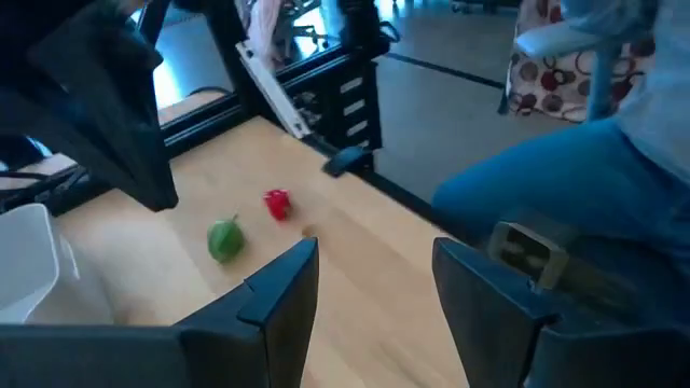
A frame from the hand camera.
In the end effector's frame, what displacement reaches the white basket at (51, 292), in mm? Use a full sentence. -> Seen from the gripper's frame, the fingertips reach the white basket at (51, 292) by moving 204 mm to the left, 80 mm down and 94 mm forward.
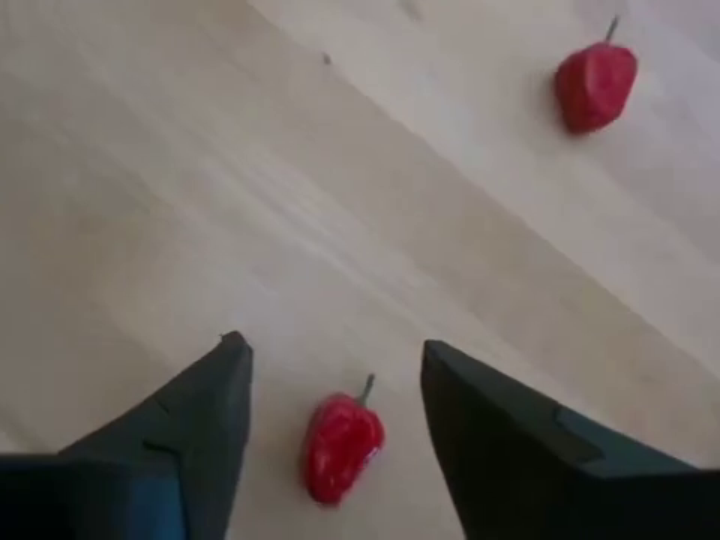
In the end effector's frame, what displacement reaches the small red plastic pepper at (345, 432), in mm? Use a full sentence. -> Seen from the gripper's frame, the fingertips reach the small red plastic pepper at (345, 432) by moving 6 mm to the right, 52 mm down and 39 mm forward.
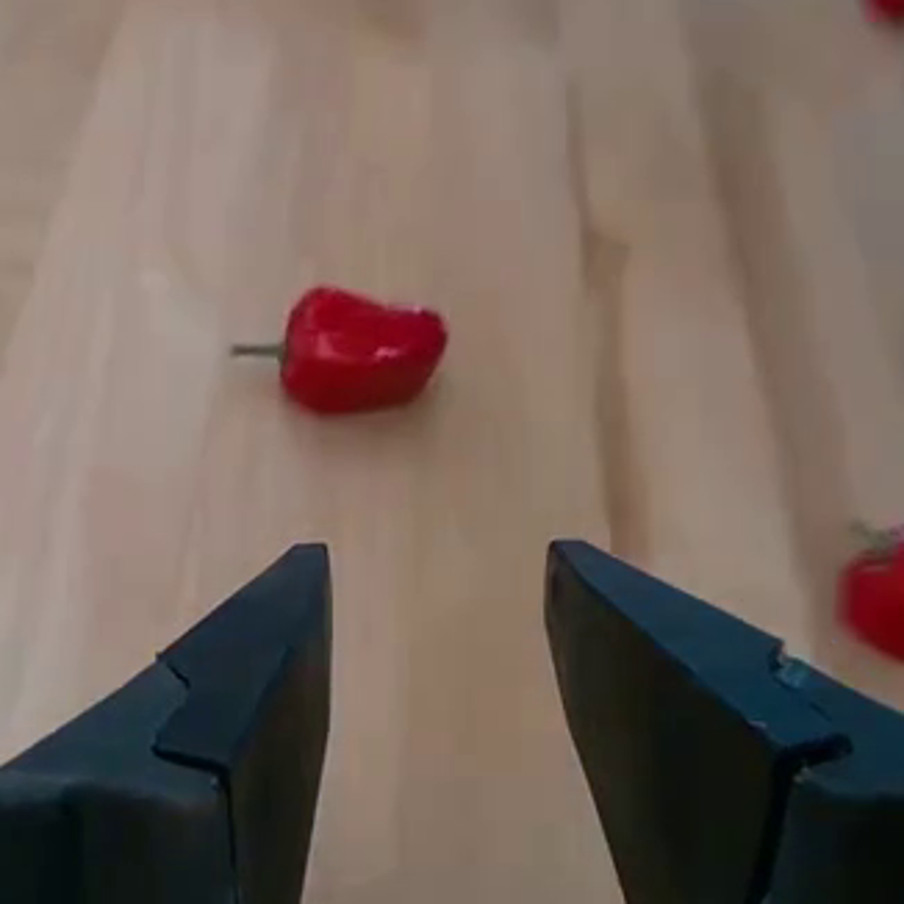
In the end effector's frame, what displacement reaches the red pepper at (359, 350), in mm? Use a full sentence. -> Seen from the gripper's frame, the fingertips reach the red pepper at (359, 350) by moving 9 mm to the left, 8 mm up and 92 mm forward.
